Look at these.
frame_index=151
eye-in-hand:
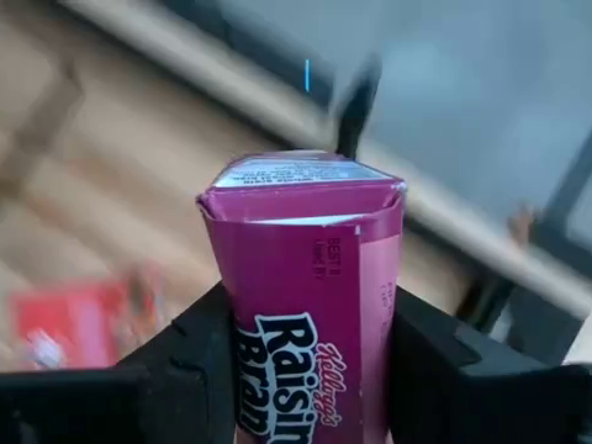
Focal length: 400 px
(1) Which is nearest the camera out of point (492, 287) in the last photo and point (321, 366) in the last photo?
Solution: Point (321, 366) in the last photo is nearer.
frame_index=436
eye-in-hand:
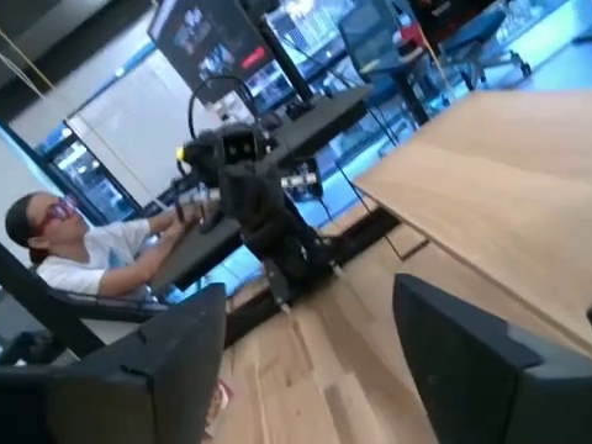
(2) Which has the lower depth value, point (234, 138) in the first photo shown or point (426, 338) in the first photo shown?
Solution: Point (426, 338) in the first photo shown, by the look of it.
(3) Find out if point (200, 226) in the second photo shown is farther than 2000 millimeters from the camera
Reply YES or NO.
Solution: NO
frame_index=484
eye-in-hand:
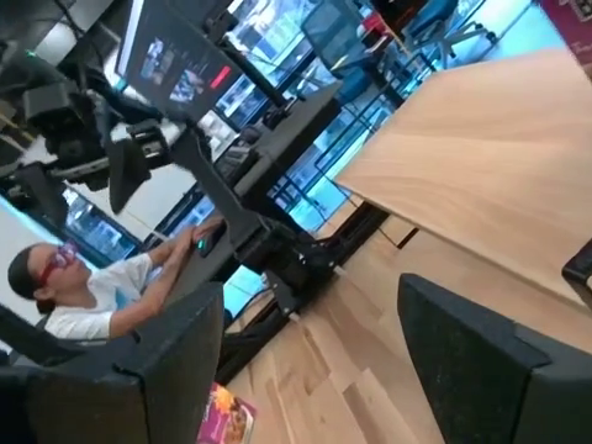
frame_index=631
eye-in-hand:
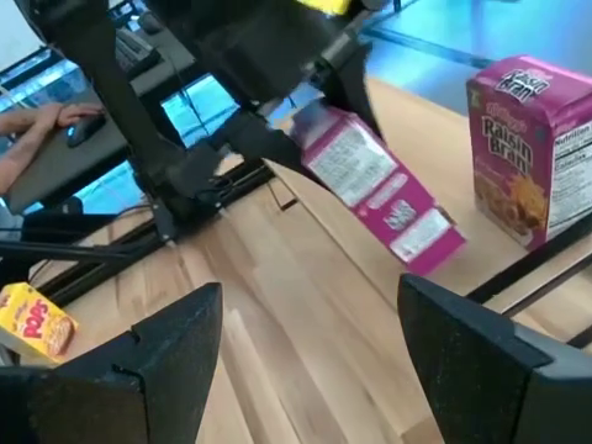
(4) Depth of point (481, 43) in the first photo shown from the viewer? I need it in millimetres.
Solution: 379 millimeters.
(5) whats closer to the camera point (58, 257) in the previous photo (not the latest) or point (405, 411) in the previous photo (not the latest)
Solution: Point (405, 411) in the previous photo (not the latest), by the look of it.
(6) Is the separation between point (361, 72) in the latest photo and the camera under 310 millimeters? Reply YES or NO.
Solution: YES
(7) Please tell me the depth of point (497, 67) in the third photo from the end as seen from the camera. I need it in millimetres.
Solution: Around 3129 millimeters.
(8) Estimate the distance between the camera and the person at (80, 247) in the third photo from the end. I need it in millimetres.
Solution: About 1270 millimeters from the camera.
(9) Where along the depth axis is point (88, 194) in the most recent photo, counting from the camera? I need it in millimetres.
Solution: Around 982 millimeters.
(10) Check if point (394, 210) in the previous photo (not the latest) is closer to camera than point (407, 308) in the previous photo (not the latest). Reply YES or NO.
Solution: NO
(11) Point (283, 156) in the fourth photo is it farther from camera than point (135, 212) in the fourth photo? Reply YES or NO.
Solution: NO
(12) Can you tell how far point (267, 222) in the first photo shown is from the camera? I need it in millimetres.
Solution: Approximately 71 millimeters.
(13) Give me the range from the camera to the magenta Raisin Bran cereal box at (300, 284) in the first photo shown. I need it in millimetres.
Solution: It's 73 millimeters away.
